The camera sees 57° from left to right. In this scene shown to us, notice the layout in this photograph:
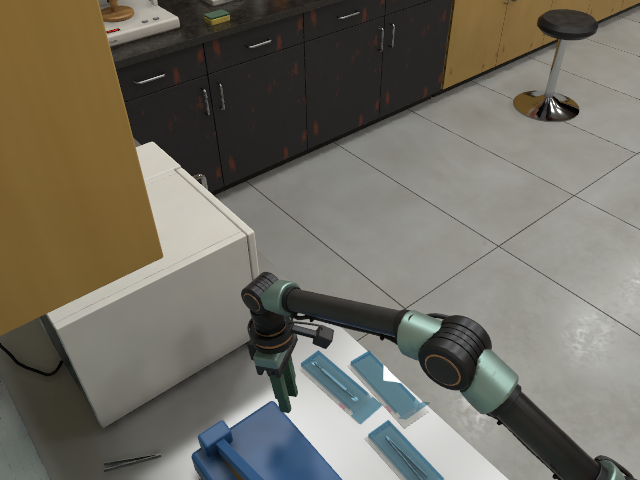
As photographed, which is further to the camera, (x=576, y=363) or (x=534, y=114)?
(x=534, y=114)

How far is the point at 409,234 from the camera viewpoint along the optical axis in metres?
2.78

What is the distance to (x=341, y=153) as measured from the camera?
3321mm

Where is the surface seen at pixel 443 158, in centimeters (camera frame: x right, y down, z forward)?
(68.7, -45.3, 326.8)

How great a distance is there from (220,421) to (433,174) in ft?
7.87

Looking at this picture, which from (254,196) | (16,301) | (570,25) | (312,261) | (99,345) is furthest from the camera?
(570,25)

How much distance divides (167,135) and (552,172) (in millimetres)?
2002

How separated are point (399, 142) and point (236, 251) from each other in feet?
8.22

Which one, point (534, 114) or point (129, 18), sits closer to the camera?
point (129, 18)

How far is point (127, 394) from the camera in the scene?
1.05 meters

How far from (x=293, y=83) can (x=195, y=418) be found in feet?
6.99

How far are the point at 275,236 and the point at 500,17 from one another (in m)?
2.15

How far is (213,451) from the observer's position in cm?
96.0

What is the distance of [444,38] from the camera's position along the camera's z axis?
346.4 cm

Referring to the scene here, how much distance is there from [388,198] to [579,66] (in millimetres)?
2109

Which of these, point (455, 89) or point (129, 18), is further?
point (455, 89)

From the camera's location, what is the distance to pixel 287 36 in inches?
107.55

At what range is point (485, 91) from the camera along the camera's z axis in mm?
3861

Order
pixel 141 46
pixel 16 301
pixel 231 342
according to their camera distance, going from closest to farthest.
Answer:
pixel 16 301 < pixel 231 342 < pixel 141 46

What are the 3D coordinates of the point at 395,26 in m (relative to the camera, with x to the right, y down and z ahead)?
(0.405, -1.146, 3.152)

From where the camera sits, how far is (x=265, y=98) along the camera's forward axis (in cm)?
283.7

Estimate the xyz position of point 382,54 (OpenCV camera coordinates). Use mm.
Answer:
(341, -1012, 3203)

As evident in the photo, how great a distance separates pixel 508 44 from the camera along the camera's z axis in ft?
12.86
